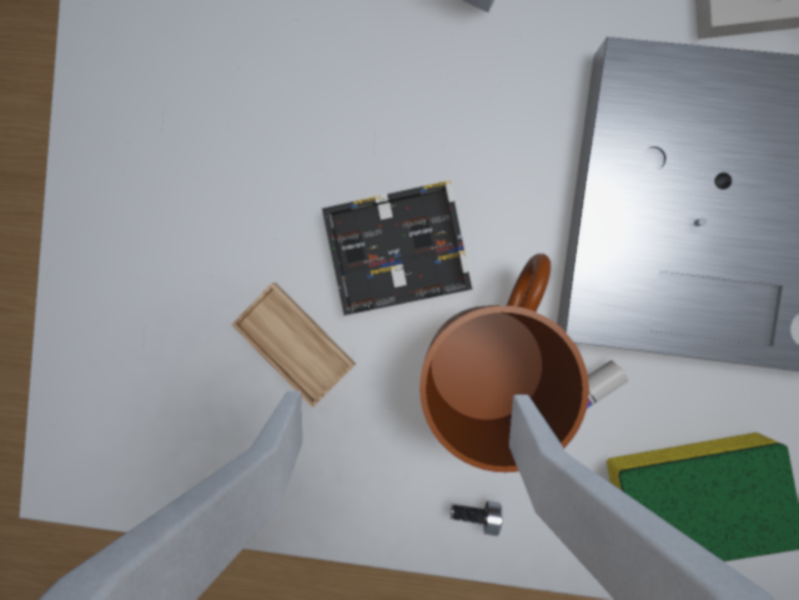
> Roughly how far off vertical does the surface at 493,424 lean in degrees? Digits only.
4
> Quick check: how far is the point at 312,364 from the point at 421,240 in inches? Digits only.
4.8
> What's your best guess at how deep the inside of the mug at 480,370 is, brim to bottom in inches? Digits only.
3.4
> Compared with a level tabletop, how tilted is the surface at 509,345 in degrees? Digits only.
0
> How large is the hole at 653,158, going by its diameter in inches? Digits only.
0.6
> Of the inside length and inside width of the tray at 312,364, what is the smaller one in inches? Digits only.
1.5
